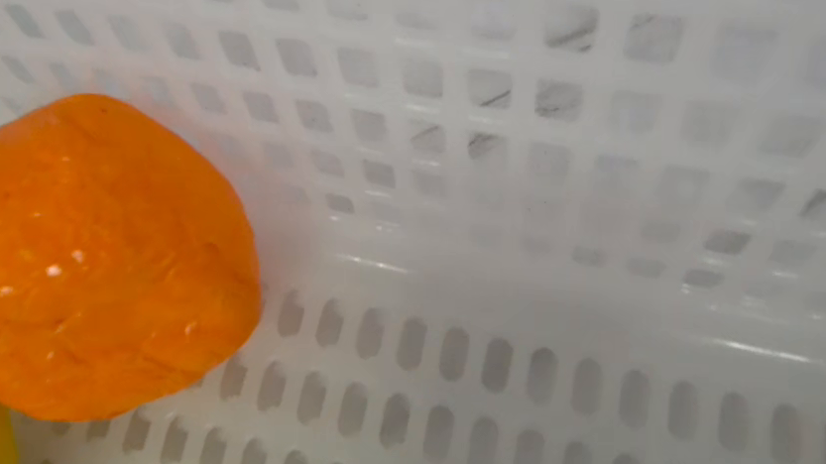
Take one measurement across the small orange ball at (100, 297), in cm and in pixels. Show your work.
Actual size: about 5.5 cm
Edges: (26, 115), (143, 403)
Size in pixels = sqrt((143 - 26)^2 + (403 - 115)^2) = 311 px
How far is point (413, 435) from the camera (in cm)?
14.2
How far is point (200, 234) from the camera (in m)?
0.116
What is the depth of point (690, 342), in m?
0.139
